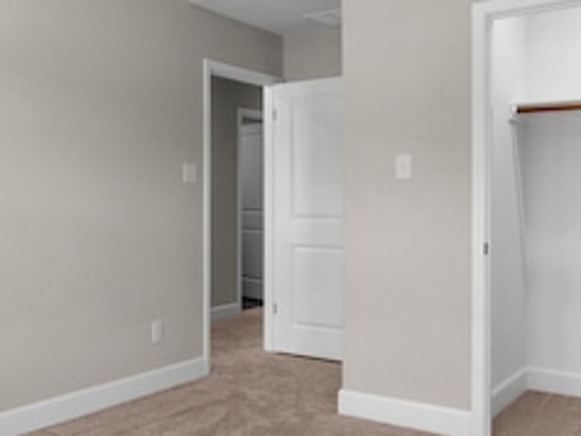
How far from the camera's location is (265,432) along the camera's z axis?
3496 millimetres

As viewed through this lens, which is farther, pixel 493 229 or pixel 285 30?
pixel 285 30

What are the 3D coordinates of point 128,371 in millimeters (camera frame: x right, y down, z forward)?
(-962, 891, 4015)

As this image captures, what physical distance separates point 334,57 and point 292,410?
267 centimetres

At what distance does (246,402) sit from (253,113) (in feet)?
11.8

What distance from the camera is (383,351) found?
3.71m

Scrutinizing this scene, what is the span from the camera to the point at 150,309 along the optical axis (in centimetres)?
416

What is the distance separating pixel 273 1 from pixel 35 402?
110 inches

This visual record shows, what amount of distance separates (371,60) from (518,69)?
1.06m

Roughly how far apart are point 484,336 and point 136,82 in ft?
7.76

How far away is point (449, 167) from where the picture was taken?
3.50 metres

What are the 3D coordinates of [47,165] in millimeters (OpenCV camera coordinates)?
(-1273, -278, 3485)

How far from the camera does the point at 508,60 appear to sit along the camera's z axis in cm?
404

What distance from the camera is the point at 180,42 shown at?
4.34 metres

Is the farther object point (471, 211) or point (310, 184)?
point (310, 184)

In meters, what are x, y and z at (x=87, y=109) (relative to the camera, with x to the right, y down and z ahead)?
(-1.13, -0.60, 3.69)

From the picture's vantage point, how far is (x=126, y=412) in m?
3.75

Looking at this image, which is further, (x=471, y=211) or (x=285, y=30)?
(x=285, y=30)

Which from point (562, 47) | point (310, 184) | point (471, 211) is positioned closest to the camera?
point (471, 211)

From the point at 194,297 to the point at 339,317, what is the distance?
1.10 metres

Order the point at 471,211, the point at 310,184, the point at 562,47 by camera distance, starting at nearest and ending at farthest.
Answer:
the point at 471,211 → the point at 562,47 → the point at 310,184

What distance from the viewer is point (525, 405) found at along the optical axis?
4061 mm

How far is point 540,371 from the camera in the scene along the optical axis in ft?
14.3
